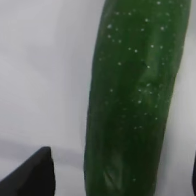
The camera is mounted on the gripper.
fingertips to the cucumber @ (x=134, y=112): 2.7 centimetres
